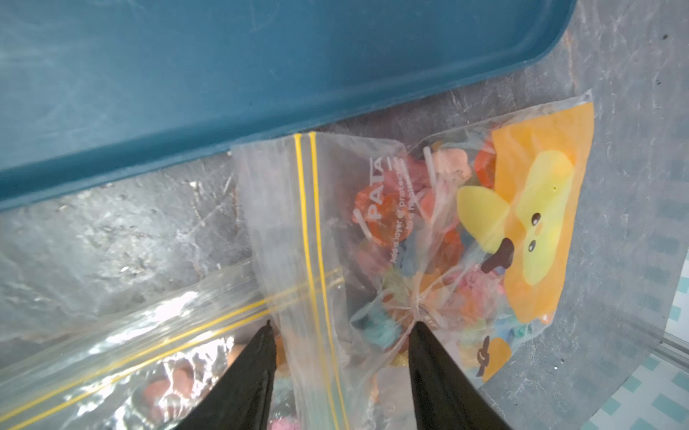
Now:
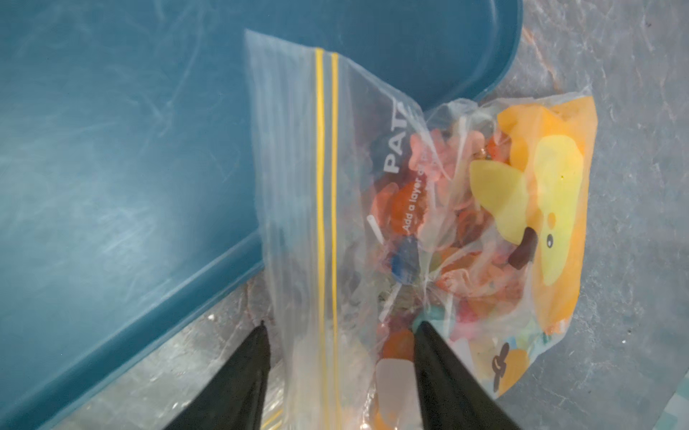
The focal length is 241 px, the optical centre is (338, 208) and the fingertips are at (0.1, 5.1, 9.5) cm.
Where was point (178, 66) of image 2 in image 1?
out of view
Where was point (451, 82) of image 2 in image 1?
[494, 45]
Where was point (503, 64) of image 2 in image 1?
[543, 47]
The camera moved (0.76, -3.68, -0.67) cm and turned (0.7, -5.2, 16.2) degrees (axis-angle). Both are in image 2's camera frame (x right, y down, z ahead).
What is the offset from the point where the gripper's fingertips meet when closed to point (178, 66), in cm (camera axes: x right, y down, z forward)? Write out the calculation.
Match in image 1: out of view, so can't triangulate
Estimated depth ≈ 8.4 cm
Right of the camera ≈ -5.6 cm
Down from the camera ≈ -4.6 cm
Offset = (right, down, depth) − fingertips = (-5.6, -4.6, 8.4) − (0.1, 5.1, 9.5) = (-5.7, -9.7, -1.1) cm
Between the fingers? no
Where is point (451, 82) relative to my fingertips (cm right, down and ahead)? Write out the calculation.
Match in image 1: (494, 45)
Lens distortion: small
With the camera's turn undone = (494, 45) rotated by (-0.7, 5.2, -16.2) degrees = (470, -1)
Shift in y = -1 − 82 = -83 px
Pixels from centre = -1 − 208 = -209 px
Depth = (focal length × move down − pixels from centre × move ahead) ÷ shift = (241 × (-3.68) − (-209) × (-0.67)) ÷ (-83) = (-886.88 − 140.03) ÷ (-83) = -1026.91 ÷ (-83) = 12.4 cm
Right of the camera ≈ 5.8 cm
Down from the camera ≈ -6.0 cm
Offset = (right, down, depth) − fingertips = (5.8, -6.0, 12.4) − (0.1, 5.1, 9.5) = (5.7, -11.1, 2.9) cm
Between the fingers? no
